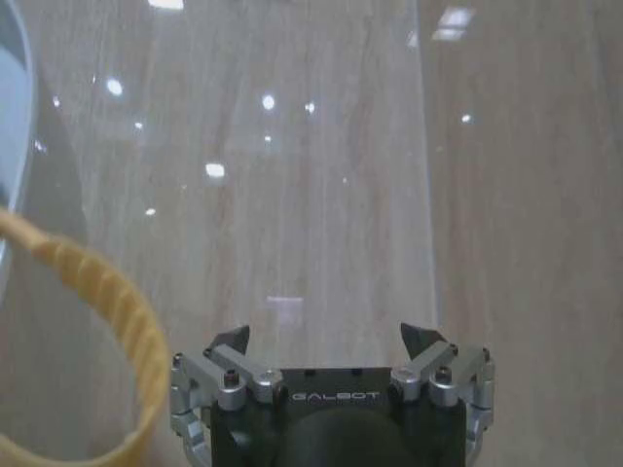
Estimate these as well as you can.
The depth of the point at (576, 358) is 30.1 centimetres.
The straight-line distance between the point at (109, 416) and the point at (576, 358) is 51.4 centimetres.
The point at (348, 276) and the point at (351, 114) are 20.8 centimetres apart.
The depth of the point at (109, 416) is 38.0 centimetres.
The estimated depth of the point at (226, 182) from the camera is 46.9 centimetres.
